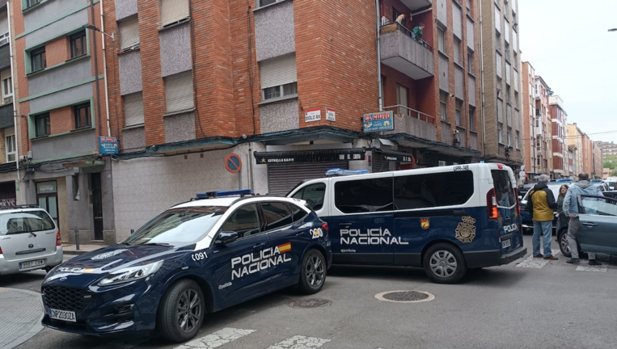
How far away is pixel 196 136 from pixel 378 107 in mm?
6432

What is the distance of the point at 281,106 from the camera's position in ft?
47.5

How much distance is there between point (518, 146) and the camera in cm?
3500

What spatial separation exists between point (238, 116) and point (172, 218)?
914cm

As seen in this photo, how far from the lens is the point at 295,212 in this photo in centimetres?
755

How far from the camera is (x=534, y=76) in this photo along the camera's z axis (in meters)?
56.2

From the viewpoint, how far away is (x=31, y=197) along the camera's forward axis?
2170 centimetres

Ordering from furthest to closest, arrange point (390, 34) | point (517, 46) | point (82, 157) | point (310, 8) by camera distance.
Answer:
point (517, 46)
point (82, 157)
point (390, 34)
point (310, 8)

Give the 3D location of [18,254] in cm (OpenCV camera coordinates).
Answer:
(-631, 175, 1006)

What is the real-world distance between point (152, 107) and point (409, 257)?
1177 cm

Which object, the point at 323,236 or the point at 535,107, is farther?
the point at 535,107

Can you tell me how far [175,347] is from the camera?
5.05 m

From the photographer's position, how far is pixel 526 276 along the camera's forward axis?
8.25 metres

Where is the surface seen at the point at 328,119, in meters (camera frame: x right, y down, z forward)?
(0.60, -1.62, 13.75)

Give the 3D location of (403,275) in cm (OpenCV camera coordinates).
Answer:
(179, 192, 876)

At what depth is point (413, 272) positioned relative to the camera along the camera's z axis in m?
9.03

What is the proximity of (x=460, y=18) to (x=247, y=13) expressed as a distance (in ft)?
43.9

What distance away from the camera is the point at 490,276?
835 cm

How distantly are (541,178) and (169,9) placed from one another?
1291cm

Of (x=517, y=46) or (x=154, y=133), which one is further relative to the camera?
(x=517, y=46)

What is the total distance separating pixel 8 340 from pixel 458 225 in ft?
21.9

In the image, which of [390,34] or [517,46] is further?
[517,46]

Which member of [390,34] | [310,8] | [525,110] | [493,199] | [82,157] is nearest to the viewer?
[493,199]
